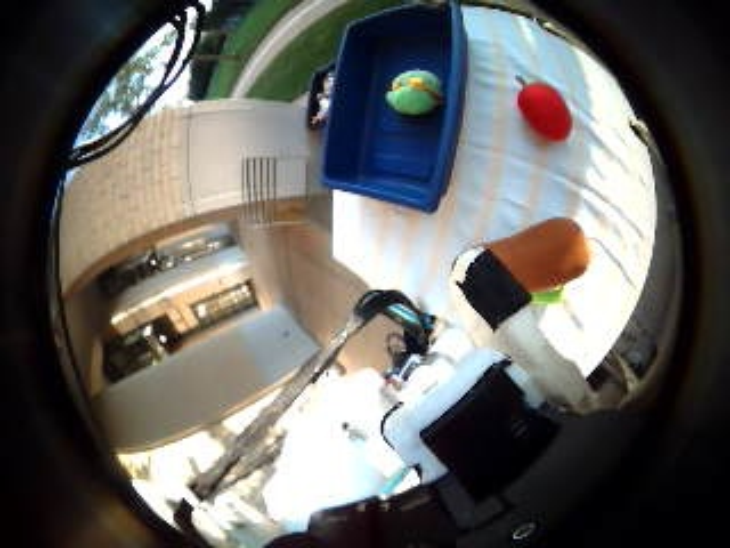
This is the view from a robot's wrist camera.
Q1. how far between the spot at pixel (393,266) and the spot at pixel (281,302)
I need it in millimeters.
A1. Approximately 4307 mm.

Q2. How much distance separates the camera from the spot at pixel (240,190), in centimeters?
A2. Approximately 102.2 cm.

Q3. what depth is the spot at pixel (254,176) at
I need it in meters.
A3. Approximately 0.961 m.

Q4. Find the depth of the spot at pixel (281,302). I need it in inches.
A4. Approximately 159.5 in.

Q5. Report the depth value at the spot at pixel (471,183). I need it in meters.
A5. Approximately 0.232 m.

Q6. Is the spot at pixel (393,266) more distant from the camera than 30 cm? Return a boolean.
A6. True

